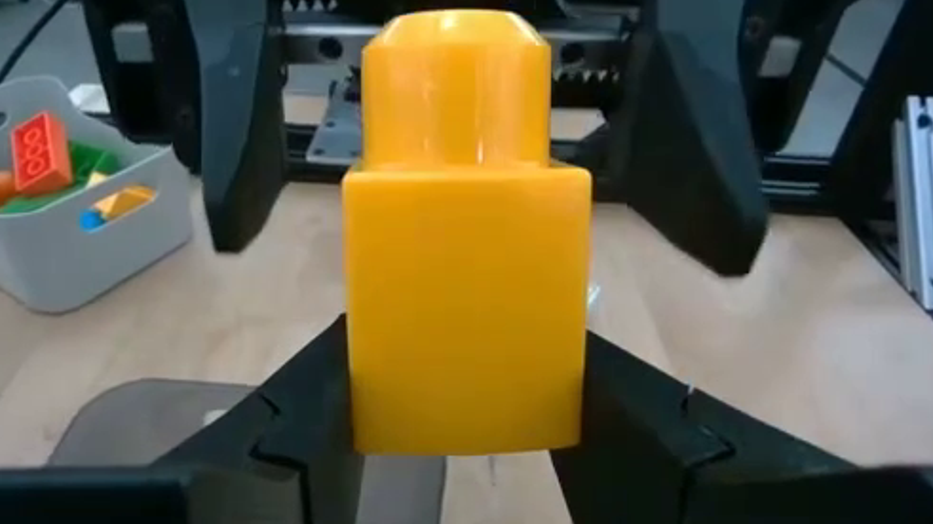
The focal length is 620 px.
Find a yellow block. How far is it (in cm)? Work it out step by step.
Pixel: (470, 230)
Edge pixels: (466, 10), (466, 454)
Apparent size = 454 - 10 = 444 px
Physical size ~ 6.1 cm
Distance from the camera = focal length * physical size / apparent size = 620 * 6.1 / 444 = 8.5 cm
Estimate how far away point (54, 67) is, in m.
2.952
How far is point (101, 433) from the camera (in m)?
0.233
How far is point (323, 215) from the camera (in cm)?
48.6
